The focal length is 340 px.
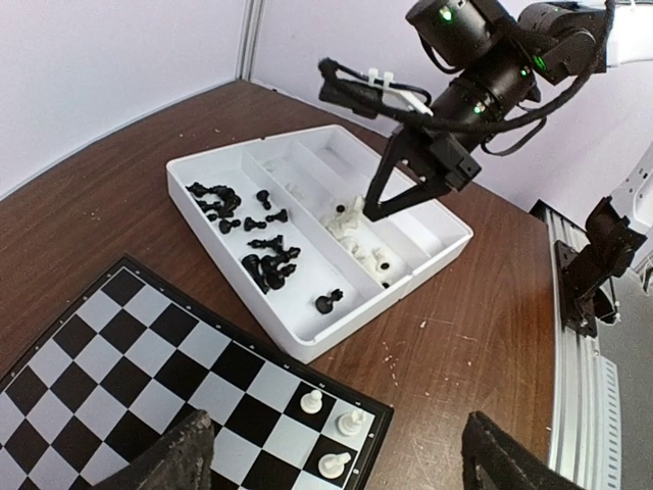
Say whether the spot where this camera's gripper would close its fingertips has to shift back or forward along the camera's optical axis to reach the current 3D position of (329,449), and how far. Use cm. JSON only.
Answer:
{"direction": "forward", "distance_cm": 12.8}

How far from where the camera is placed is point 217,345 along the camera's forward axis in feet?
0.838

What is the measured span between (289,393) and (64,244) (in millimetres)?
283

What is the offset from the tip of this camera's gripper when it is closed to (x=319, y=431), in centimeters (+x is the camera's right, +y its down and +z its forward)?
(-1.3, 7.7, 13.6)

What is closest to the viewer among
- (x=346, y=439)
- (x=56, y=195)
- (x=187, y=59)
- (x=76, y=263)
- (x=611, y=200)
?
(x=346, y=439)

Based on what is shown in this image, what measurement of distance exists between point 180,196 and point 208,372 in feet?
0.646

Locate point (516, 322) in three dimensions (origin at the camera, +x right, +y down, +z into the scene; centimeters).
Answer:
(22.3, 8.3, 37.7)

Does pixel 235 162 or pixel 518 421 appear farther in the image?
pixel 235 162

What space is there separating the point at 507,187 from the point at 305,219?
47.6cm

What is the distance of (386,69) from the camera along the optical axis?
23.51 inches

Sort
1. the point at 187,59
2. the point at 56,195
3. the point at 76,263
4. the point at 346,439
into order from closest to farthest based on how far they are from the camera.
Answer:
the point at 346,439, the point at 76,263, the point at 56,195, the point at 187,59

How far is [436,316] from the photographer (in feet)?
1.156

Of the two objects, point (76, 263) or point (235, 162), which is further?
point (235, 162)

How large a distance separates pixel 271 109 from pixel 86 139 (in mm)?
333

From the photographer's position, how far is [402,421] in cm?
26.5

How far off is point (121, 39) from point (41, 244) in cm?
33.4

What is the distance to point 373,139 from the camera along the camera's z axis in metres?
0.601

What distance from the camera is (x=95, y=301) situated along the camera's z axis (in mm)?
246

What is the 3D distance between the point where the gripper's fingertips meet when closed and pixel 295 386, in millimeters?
167

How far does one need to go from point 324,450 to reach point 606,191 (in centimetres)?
69.2

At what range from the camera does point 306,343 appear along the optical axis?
251mm

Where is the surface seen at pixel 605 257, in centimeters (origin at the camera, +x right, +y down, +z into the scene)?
(36.9, 0.4, 36.9)

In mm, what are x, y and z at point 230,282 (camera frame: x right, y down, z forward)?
(-99, 26, 311)

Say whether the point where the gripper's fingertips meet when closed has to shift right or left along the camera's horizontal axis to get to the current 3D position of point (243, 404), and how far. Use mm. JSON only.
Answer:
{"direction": "left", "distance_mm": 68}

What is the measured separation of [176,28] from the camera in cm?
46.5

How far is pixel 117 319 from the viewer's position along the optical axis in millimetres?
243
